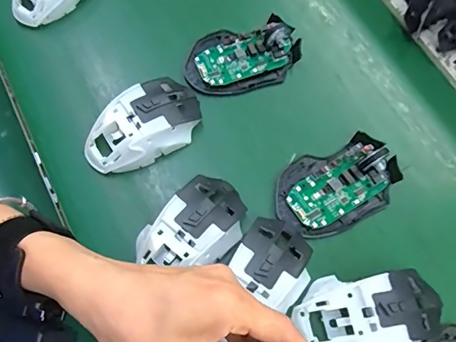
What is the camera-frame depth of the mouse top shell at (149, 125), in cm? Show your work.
Opposite edges: (84, 155), (196, 97)
True span across the line of sight ≈ 11.9 cm
Span in the image = √((196 - 84)² + (155 - 97)²) = 126 px
Focal length ≈ 410 px
Distance from the camera = focal length × true span / span in the image = 410 × 11.9 / 126 = 38.7 cm
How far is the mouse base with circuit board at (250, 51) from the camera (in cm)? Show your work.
Opposite edges: (184, 76), (301, 40)
True span across the line of sight ≈ 12.5 cm
Span in the image = √((301 - 184)² + (76 - 40)²) = 122 px
Distance from the camera = focal length × true span / span in the image = 410 × 12.5 / 122 = 42.0 cm
